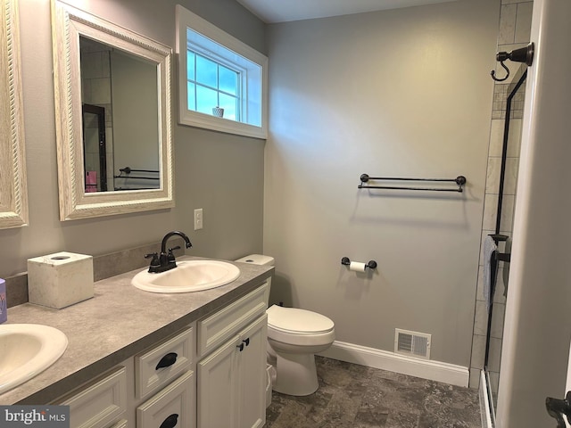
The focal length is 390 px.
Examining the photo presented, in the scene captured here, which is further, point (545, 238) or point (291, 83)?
point (291, 83)

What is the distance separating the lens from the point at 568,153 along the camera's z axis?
41.2 inches

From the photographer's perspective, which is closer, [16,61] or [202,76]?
[16,61]

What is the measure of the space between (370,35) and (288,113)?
0.76 m

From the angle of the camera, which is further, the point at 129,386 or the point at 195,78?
the point at 195,78

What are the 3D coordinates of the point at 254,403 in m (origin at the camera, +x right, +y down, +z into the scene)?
(-0.15, 0.92, 1.89)

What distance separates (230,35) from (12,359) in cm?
208

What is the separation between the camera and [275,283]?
307cm

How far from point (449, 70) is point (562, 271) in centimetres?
175

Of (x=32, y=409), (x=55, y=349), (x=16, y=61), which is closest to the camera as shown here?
(x=32, y=409)

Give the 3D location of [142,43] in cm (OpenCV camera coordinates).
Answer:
(-66, -78, 179)

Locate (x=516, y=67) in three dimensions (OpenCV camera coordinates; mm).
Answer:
(1337, -851, 2266)

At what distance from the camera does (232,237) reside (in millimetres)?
2637

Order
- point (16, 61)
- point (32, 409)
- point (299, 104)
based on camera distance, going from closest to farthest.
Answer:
point (32, 409)
point (16, 61)
point (299, 104)

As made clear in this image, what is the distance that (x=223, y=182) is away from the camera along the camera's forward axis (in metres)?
2.49

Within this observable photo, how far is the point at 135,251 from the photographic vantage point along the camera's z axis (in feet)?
5.93

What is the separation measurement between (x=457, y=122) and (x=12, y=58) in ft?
7.53

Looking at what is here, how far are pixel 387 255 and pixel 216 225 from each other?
1188 mm

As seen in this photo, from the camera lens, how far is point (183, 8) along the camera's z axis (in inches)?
79.5

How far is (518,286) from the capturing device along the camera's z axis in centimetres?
112

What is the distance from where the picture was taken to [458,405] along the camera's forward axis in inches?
93.1

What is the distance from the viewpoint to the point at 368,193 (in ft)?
8.87

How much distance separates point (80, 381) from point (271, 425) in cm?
148
